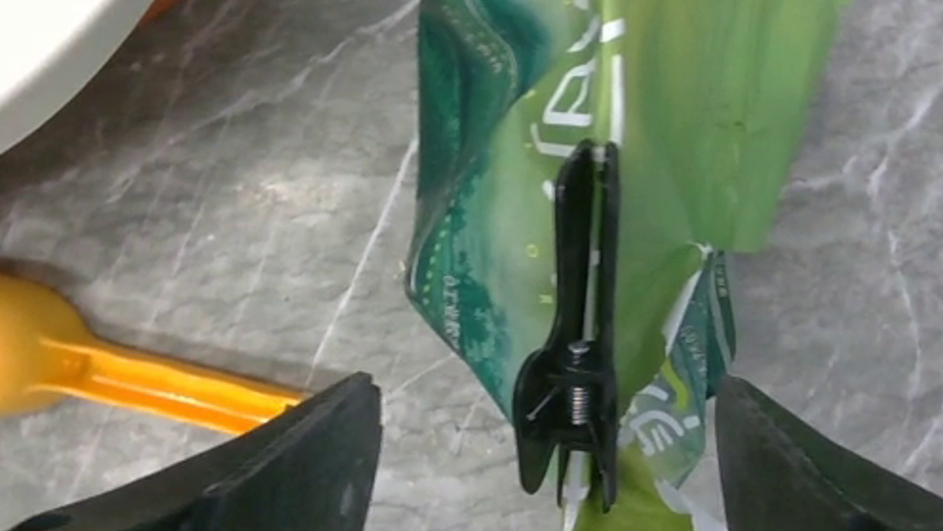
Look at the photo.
Q: from the fingertips, is the yellow-orange scoop under 100 mm away
A: Nope.
